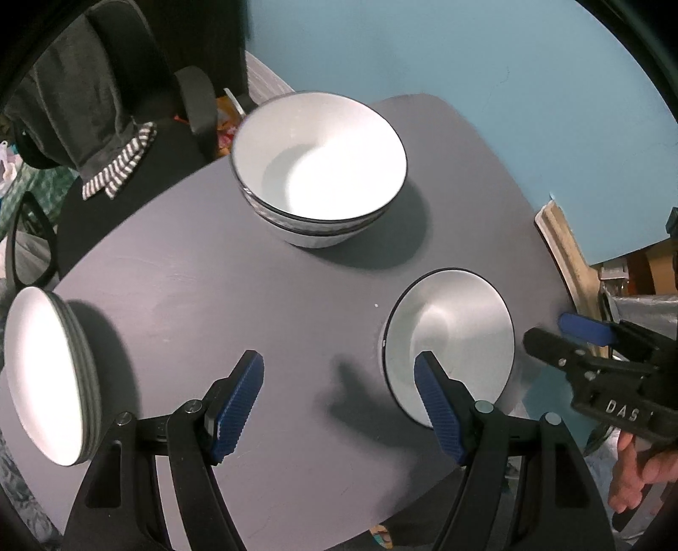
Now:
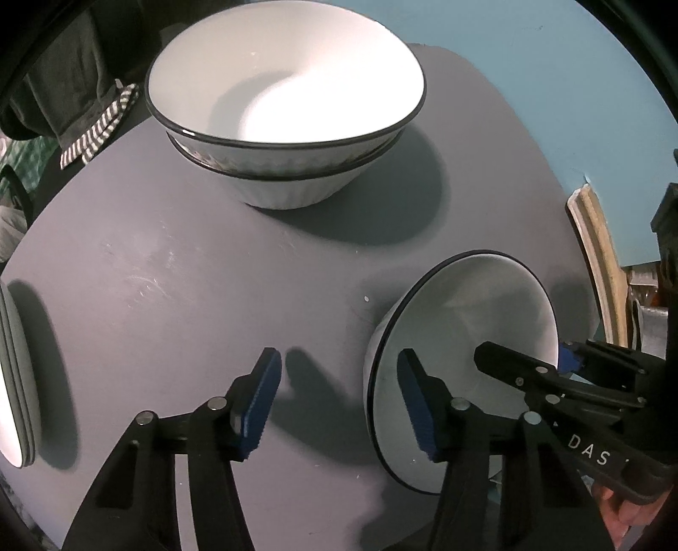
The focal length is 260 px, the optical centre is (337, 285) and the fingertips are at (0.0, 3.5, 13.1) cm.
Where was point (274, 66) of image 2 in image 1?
[304, 139]
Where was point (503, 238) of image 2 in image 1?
[477, 256]
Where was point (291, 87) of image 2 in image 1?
[317, 158]
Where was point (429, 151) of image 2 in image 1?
[415, 192]
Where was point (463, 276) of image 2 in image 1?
[440, 286]
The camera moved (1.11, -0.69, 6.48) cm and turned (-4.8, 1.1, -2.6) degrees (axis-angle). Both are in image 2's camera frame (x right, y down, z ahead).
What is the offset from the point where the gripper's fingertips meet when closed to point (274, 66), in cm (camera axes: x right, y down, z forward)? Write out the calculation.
In image 1: (304, 139)
Lens distortion: too large to triangulate
Depth by eye ≈ 11.1 cm
Right of the camera ≈ -3.8 cm
Down from the camera ≈ -13.2 cm
Offset = (right, down, depth) − fingertips = (-3.8, -13.2, 11.1) − (0.0, 3.5, 13.1) = (-3.8, -16.7, -2.0) cm
If I closed now, would that point be between the fingertips? no
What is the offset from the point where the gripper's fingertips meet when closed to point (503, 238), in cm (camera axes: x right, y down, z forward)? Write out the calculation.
In image 1: (477, 256)
Lens distortion: too large to triangulate
Depth by eye ≈ 16.8 cm
Right of the camera ≈ 12.7 cm
Down from the camera ≈ -3.6 cm
Offset = (right, down, depth) − fingertips = (12.7, -3.6, 16.8) − (0.0, 3.5, 13.1) = (12.7, -7.1, 3.7) cm
If I closed now, would that point be between the fingertips? no
